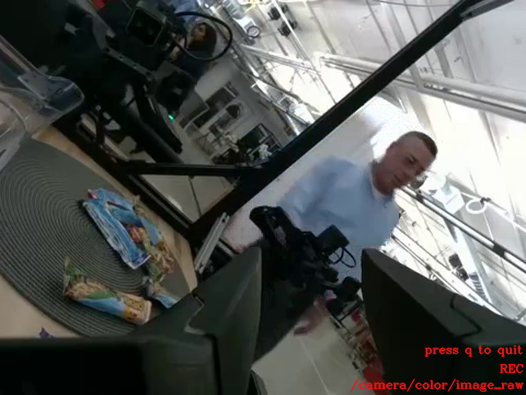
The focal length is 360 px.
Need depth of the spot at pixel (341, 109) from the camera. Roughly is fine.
The depth at the spot at pixel (341, 109) is 32 inches.

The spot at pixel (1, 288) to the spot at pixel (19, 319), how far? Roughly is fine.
The spot at pixel (1, 288) and the spot at pixel (19, 319) sit about 1 inch from each other.

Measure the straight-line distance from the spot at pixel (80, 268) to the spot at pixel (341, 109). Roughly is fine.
Measured point to point, the spot at pixel (80, 268) and the spot at pixel (341, 109) are 26 inches apart.

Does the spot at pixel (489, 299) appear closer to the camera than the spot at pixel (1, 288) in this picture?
No

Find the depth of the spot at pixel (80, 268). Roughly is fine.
The spot at pixel (80, 268) sits 14 inches from the camera.

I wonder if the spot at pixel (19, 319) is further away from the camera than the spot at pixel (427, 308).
Yes

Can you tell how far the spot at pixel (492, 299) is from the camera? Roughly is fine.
In camera coordinates, the spot at pixel (492, 299) has a depth of 160 inches.

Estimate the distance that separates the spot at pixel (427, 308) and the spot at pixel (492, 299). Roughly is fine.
Between the spot at pixel (427, 308) and the spot at pixel (492, 299), the distance is 195 inches.

